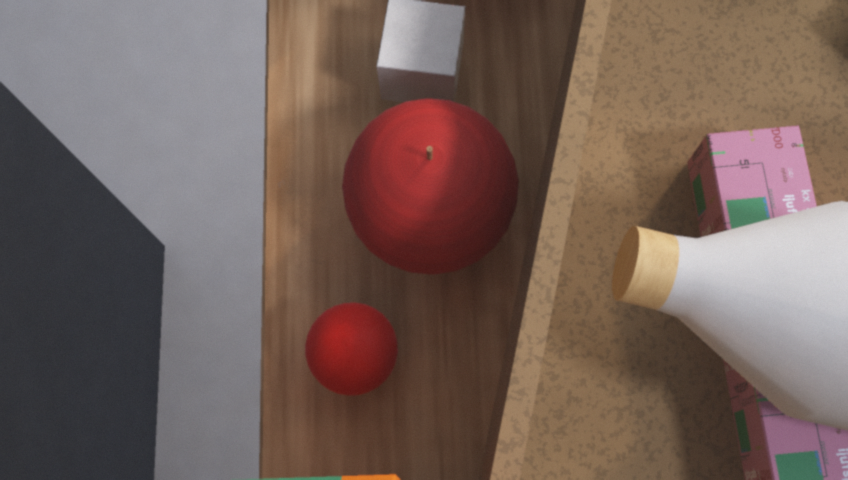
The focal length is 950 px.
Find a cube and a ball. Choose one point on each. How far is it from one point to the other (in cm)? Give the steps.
Cube: at (420, 51), depth ≈ 46.2 cm
Ball: at (351, 349), depth ≈ 41.7 cm
Gap across the image ≈ 14.3 cm
Depth gap = 46.2 - 41.7 = 4.5 cm
Distance = √(gap across the image² + depth gap²) = √(14.3² + 4.5²) = 15.0 cm
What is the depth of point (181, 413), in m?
1.362
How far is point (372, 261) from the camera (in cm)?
47.2
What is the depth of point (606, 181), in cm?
47.9
